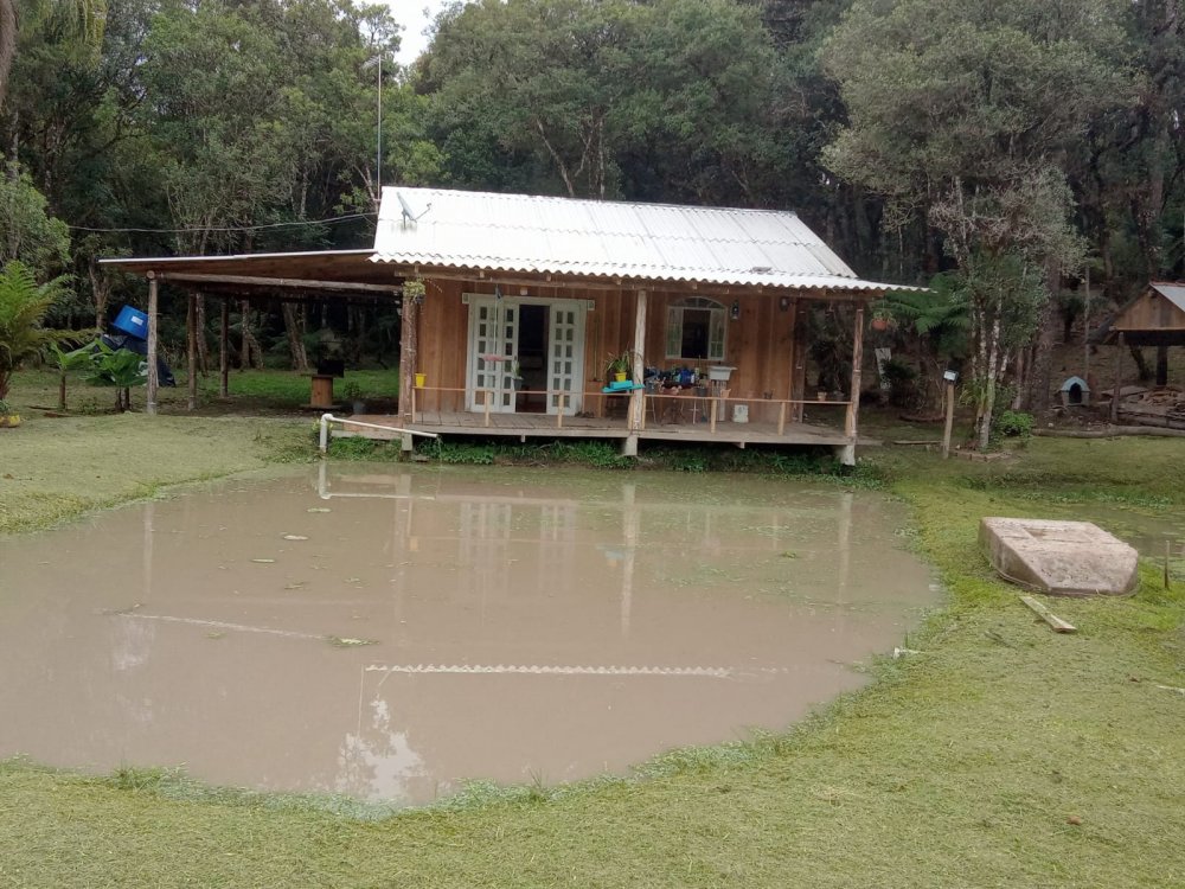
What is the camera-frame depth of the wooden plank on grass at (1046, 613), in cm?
680.3
